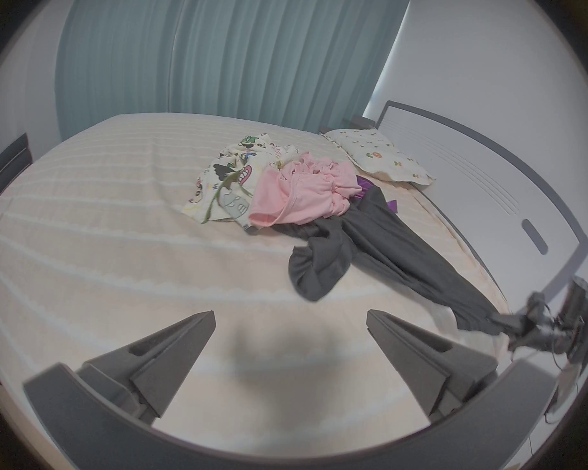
Give me the depth of pixel (x=351, y=355). Use a full sentence.
Pixel (x=351, y=355) sits 6.7 inches from the camera.
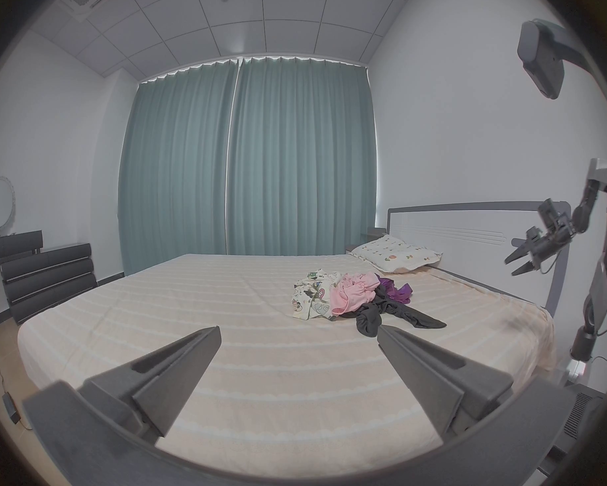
Give me the depth of pixel (x=420, y=222). Use a full sentence.
Pixel (x=420, y=222) sits 46.2 inches from the camera.
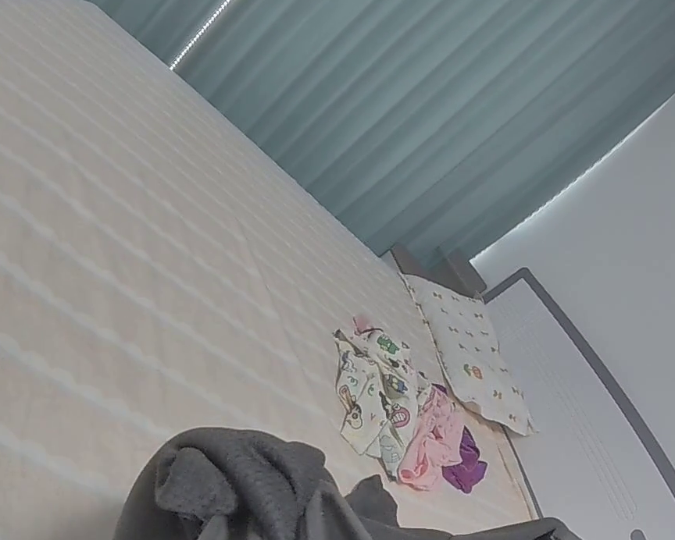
Give me the depth of pixel (x=336, y=2). Use a full sentence.
Pixel (x=336, y=2) sits 55.5 inches from the camera.
